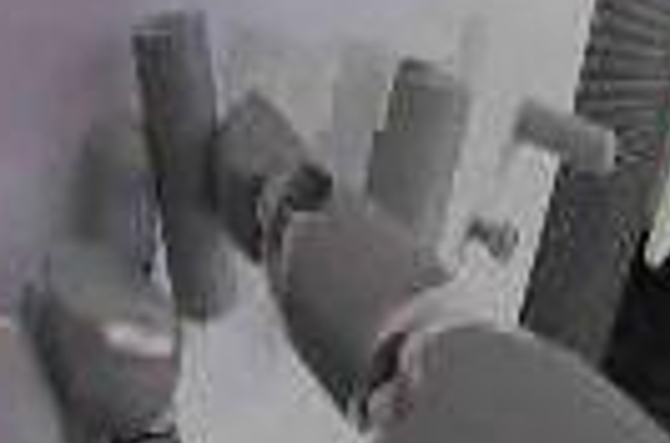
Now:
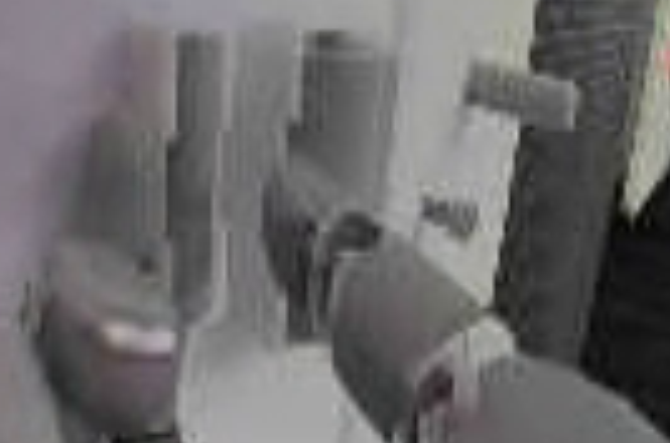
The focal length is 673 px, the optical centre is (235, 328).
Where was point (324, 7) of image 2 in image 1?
[393, 31]
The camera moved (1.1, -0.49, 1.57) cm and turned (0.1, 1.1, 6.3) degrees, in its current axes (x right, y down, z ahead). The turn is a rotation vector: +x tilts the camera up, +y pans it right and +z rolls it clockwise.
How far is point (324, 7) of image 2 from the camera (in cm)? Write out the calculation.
Same point in image 1: (393, 31)
Lens distortion: too large to triangulate
Estimated depth ≈ 17.7 cm
